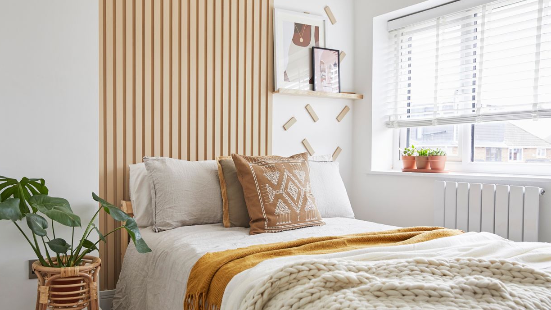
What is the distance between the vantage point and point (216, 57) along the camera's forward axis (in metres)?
2.80

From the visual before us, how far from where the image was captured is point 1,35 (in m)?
1.80

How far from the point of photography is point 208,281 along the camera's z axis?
4.83ft

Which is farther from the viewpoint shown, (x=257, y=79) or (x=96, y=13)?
(x=257, y=79)

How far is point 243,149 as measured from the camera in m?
2.93

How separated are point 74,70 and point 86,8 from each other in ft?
0.97

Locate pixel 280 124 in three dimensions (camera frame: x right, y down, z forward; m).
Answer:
(0.04, -0.22, 3.08)

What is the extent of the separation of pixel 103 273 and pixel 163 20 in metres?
1.54

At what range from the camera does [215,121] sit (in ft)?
9.22

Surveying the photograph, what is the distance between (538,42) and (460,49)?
0.53 metres

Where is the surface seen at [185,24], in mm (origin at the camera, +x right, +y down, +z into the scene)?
(-562, -812, 2684)

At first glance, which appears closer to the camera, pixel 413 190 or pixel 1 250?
pixel 1 250

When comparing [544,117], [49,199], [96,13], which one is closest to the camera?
[49,199]

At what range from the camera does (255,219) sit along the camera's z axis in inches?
83.9

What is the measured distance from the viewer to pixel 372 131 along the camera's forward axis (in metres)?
3.31

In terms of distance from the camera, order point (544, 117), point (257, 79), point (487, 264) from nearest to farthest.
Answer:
point (487, 264)
point (544, 117)
point (257, 79)

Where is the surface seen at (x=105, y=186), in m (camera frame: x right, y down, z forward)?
(-0.97, 0.18, 2.45)

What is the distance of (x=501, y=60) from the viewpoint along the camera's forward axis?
2.71 m

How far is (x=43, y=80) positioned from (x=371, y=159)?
2.28m

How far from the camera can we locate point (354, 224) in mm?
2361

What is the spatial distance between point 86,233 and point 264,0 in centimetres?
200

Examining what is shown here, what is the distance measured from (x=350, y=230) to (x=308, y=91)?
4.04 ft
